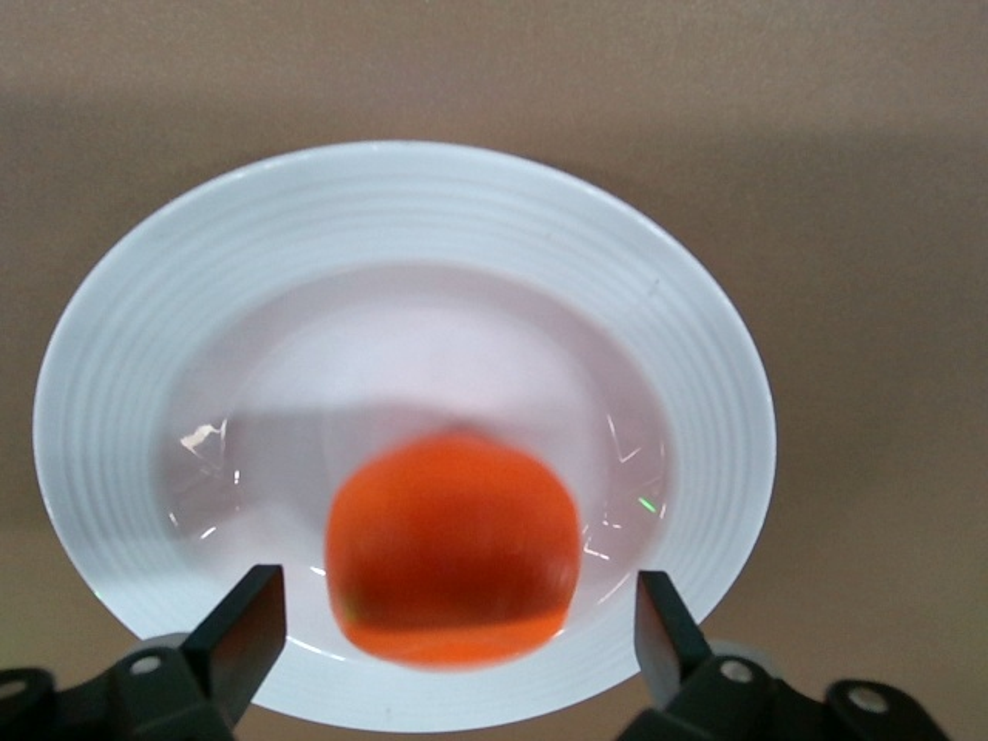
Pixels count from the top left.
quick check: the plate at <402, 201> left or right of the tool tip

left

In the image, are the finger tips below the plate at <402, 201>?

yes

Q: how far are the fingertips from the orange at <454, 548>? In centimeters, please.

1.5 cm

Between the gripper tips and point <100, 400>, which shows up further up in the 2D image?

point <100, 400>

